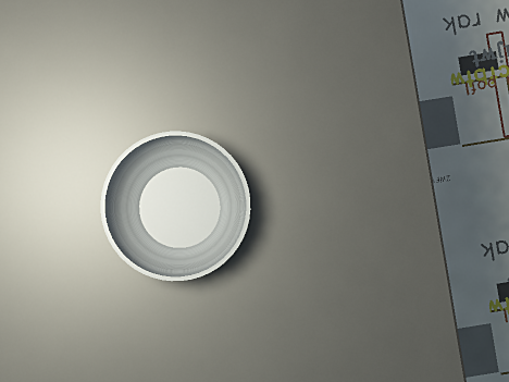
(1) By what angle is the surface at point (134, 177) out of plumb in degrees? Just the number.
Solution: 51
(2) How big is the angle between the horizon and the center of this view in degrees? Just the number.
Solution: 86
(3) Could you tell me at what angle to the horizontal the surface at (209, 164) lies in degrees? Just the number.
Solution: 37
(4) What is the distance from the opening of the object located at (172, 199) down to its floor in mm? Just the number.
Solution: 27
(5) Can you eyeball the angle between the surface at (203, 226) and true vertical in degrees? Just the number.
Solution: 90
